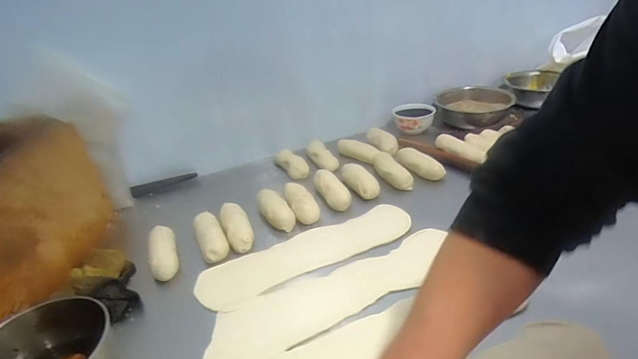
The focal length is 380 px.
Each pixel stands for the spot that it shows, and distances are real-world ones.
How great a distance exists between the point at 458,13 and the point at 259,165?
87.1cm

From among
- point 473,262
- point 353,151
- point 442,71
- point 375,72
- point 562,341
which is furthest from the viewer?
point 442,71

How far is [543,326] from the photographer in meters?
0.47

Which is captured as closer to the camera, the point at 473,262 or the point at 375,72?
the point at 473,262

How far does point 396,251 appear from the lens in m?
0.62

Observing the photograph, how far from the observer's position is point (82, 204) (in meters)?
0.70

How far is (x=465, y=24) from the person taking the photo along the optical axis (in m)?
1.33

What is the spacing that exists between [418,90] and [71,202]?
1210mm

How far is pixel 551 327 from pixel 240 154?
911 millimetres

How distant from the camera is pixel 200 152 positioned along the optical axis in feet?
3.38

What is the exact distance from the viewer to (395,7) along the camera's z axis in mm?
1060

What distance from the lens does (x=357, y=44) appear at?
3.485 feet

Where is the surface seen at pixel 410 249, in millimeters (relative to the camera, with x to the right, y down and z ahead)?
(148, 113, 613)

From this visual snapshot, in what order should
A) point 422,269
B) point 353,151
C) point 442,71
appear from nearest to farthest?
point 422,269, point 353,151, point 442,71

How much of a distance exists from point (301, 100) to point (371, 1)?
32.2 centimetres

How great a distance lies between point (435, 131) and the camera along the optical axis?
1014mm

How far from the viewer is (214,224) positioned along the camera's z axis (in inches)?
26.58

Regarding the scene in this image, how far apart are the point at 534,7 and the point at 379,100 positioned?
2.348 ft

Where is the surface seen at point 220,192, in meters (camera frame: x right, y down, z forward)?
(-0.230, 0.032, 0.890)

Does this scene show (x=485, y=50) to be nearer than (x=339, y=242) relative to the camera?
No

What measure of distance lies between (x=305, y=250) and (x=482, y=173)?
1.159 ft

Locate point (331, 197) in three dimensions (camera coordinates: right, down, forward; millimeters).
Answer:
(25, 36, 744)
